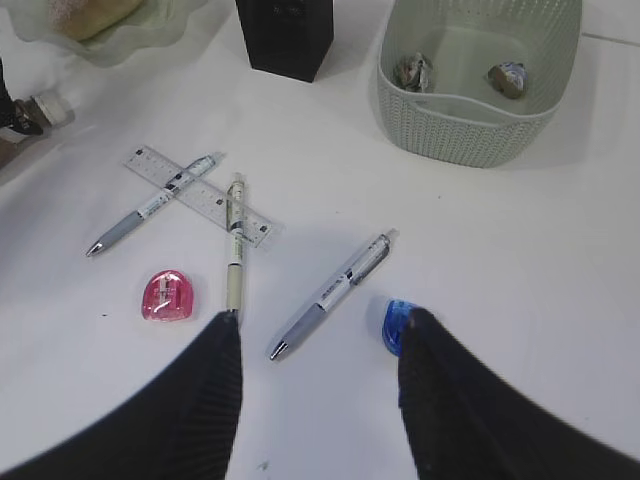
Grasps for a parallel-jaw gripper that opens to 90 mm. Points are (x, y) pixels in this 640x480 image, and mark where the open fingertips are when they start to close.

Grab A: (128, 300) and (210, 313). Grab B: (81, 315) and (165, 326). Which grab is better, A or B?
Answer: A

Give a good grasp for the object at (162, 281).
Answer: [[137, 298], [205, 297]]

